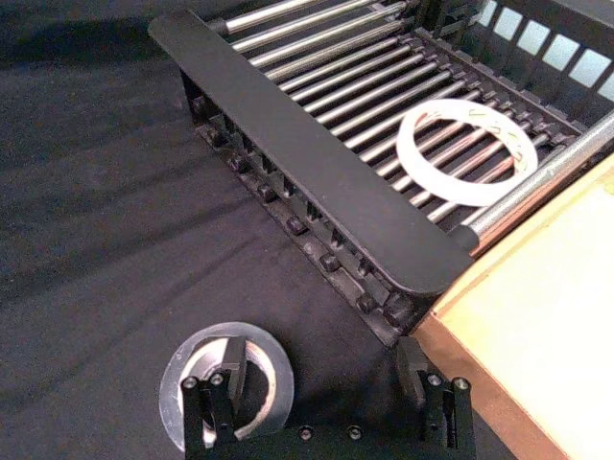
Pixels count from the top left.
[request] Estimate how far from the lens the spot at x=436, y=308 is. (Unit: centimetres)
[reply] 17.2 centimetres
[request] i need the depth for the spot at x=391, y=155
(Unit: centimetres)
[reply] 28.0 centimetres
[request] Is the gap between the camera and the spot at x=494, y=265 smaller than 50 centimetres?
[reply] Yep
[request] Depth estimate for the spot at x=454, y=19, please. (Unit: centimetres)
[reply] 34.3 centimetres
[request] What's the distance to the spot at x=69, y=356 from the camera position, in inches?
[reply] 7.5 inches
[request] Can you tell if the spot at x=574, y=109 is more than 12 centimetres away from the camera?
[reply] Yep
